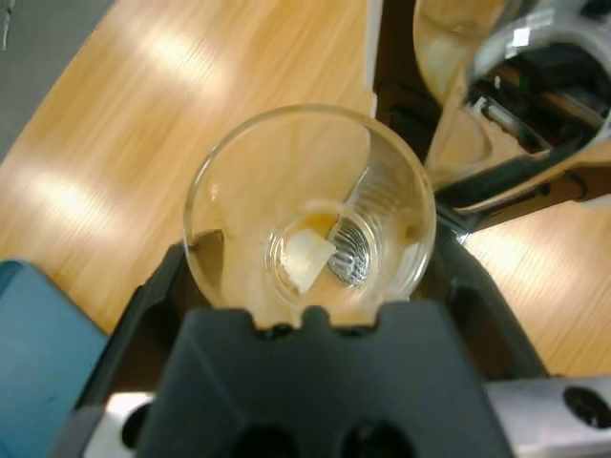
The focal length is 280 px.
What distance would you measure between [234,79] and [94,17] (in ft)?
5.187

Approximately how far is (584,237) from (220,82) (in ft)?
1.079

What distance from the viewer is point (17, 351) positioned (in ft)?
0.839

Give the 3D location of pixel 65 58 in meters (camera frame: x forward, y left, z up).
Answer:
(1.218, 1.098, 0.842)

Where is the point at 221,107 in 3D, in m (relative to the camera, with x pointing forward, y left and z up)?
(0.259, 0.083, 0.128)

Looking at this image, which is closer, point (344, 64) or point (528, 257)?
point (528, 257)

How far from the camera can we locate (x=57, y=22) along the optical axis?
1.253 m

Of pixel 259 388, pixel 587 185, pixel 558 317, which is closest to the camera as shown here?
pixel 259 388

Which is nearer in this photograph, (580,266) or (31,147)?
(580,266)

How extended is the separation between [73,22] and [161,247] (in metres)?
1.722

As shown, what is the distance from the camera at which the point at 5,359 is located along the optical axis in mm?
256

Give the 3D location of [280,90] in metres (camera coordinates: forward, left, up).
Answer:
(0.254, 0.028, 0.141)

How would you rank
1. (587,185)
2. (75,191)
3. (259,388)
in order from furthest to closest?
(75,191) → (587,185) → (259,388)

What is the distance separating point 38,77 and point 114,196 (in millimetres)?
1603

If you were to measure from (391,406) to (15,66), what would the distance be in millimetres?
2071

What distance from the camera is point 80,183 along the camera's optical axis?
0.269 m

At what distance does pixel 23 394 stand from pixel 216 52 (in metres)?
0.365

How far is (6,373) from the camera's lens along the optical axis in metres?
0.255

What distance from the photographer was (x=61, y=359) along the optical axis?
249 millimetres

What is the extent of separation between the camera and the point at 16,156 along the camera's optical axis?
28.4cm

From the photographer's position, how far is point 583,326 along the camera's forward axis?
20.3 centimetres

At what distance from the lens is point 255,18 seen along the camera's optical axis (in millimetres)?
265

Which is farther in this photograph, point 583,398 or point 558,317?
point 558,317
